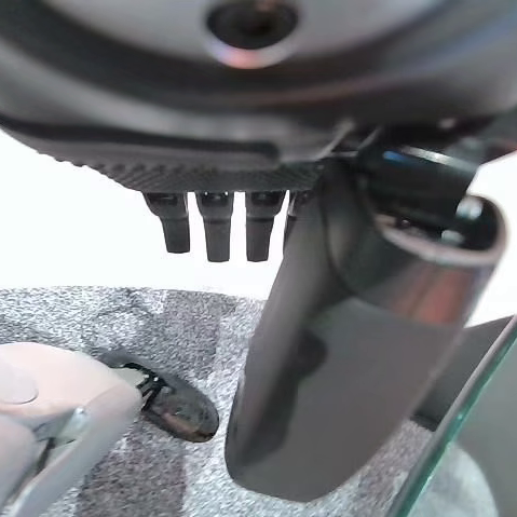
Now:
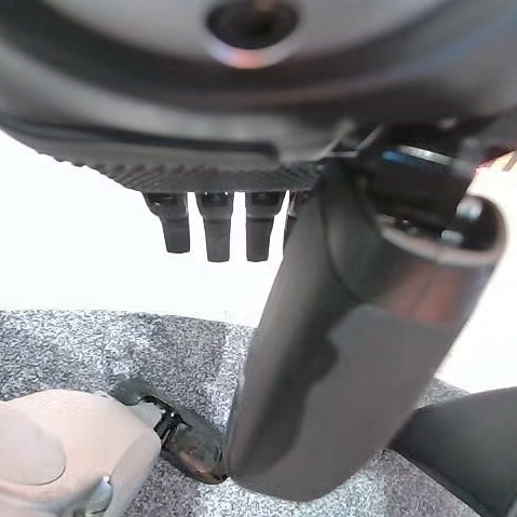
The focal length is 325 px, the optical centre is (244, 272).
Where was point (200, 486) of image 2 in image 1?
[188, 445]
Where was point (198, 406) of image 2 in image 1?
[181, 371]
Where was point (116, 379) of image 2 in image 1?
[98, 351]
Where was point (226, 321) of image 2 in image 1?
[204, 290]
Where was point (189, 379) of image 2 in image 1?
[171, 347]
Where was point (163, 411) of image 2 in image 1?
[146, 376]
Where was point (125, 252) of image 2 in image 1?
[98, 227]
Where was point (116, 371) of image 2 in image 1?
[97, 344]
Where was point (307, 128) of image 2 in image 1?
on the gripper
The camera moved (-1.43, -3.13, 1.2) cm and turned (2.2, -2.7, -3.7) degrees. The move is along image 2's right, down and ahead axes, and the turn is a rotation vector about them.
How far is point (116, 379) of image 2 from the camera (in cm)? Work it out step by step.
Match in image 1: (98, 351)
Lens distortion: small
Corrected for the turn = (98, 351) rotated by (-2.2, 2.7, 3.7) degrees = (110, 354)
Shift in y = 354 − 379 = -25 px
Pixels from centre = 354 − 272 = 82 px
Depth = (focal length × move down − pixels from centre × move ahead) ÷ shift = (325 × (-3.13) − 82 × 1.2) ÷ (-25) = (-1017.25 − 98.4) ÷ (-25) = -1115.65 ÷ (-25) = 44.6 cm
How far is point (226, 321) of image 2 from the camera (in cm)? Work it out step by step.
Match in image 1: (204, 290)
Lens distortion: small
Corrected for the turn = (204, 290) rotated by (-2.2, 2.7, 3.7) degrees = (218, 300)
Shift in y = 300 − 321 = -21 px
Pixels from centre = 300 − 272 = 28 px
Depth = (focal length × move down − pixels from centre × move ahead) ÷ shift = (325 × (-3.13) − 28 × 1.2) ÷ (-21) = (-1017.25 − 33.6) ÷ (-21) = -1050.85 ÷ (-21) = 50.0 cm
